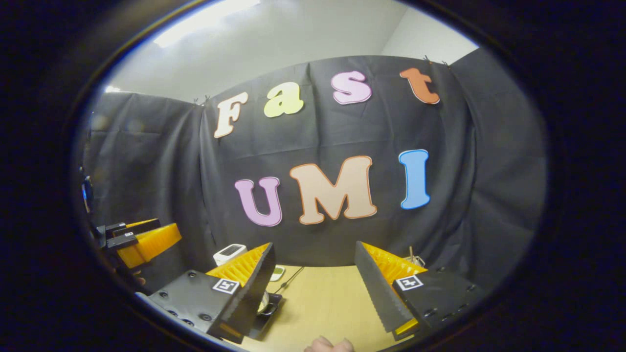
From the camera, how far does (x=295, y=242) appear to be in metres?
0.783

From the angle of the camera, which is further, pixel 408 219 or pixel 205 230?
pixel 205 230

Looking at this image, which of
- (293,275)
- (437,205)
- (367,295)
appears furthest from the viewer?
(293,275)

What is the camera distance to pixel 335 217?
0.721 metres

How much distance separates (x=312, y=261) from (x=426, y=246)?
0.658 metres

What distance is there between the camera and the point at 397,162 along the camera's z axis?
64.2 cm

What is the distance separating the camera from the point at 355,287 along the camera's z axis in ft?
1.780

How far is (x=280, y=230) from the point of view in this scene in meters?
0.789

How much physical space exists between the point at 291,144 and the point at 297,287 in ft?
2.614

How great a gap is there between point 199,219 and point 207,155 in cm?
47.5

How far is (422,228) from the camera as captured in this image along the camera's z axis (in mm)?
639

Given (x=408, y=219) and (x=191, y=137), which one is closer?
(x=408, y=219)

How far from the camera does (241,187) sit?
0.783 m

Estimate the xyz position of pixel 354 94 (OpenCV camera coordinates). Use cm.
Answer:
(20.0, -48.1, 65.8)

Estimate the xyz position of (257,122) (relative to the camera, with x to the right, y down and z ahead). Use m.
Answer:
(-0.304, -0.347, 0.754)

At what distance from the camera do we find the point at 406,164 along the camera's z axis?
634mm

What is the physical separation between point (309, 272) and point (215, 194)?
2.511ft

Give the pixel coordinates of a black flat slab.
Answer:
(266,320)
